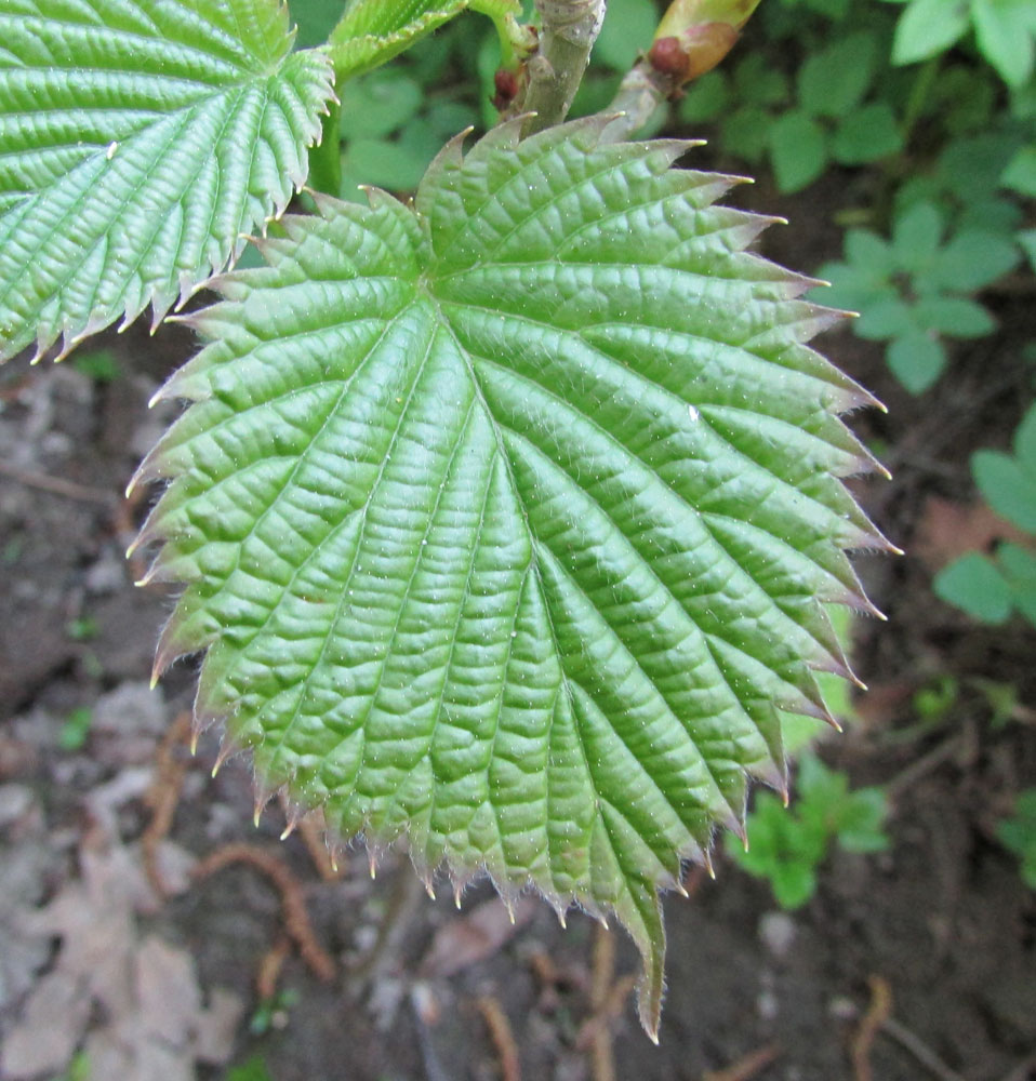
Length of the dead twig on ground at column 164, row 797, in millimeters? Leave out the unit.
53
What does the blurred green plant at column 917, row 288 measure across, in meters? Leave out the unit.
0.047
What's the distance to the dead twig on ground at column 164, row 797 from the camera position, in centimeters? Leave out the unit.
35.2
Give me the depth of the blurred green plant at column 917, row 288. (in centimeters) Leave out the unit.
33.0
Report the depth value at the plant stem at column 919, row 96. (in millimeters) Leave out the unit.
346
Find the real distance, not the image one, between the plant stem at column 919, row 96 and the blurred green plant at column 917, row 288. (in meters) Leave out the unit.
0.060
